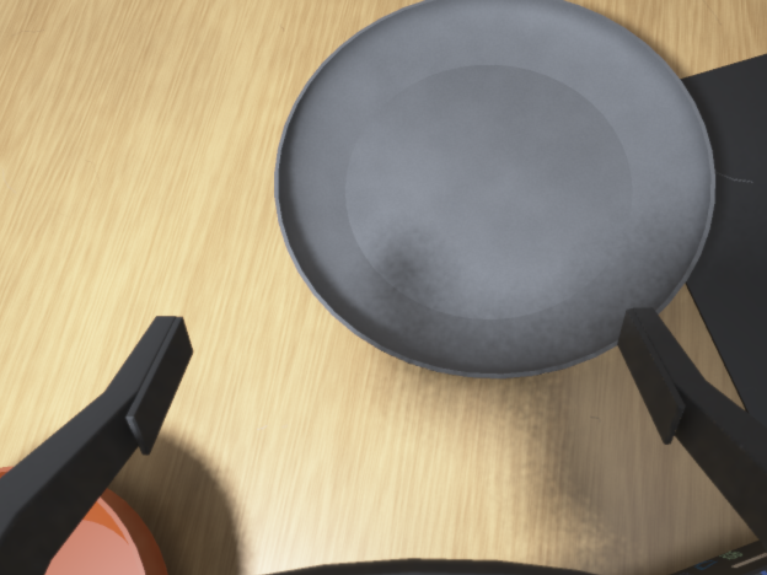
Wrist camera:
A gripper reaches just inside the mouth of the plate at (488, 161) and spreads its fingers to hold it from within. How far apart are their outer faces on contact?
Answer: 155mm
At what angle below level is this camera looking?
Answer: 70°
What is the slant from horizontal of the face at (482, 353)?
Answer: 25°
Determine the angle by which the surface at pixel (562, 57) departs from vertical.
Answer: 70°
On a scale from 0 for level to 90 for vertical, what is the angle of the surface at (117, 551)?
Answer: 0°
